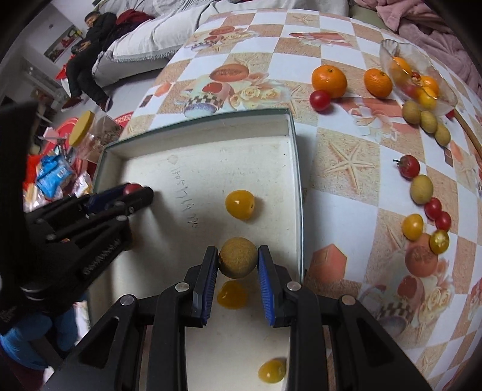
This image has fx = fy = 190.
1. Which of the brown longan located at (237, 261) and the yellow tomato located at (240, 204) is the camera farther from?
The yellow tomato.
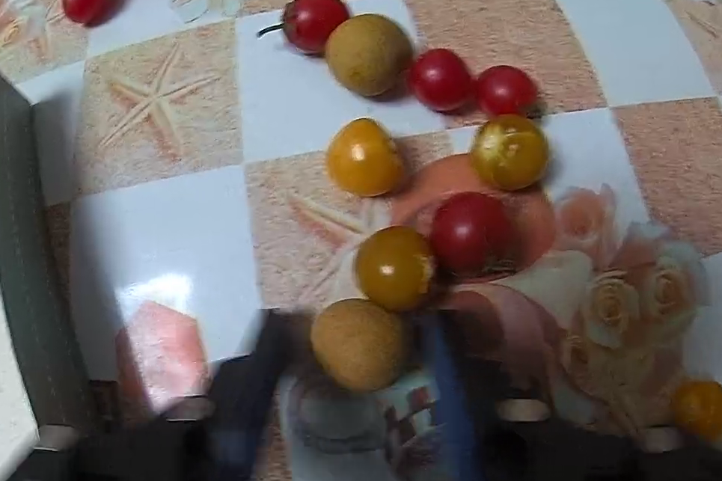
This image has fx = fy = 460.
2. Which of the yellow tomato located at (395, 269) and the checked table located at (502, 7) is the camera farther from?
The checked table.
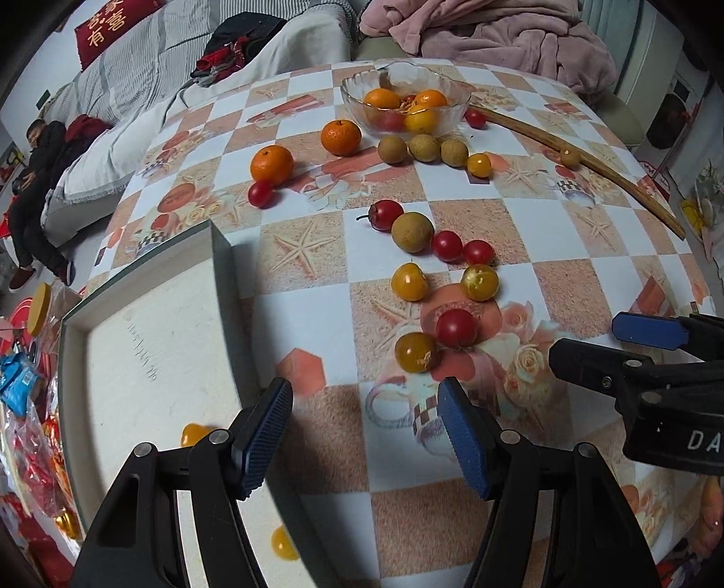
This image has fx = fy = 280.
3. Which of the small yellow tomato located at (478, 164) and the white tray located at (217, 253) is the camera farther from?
The small yellow tomato.
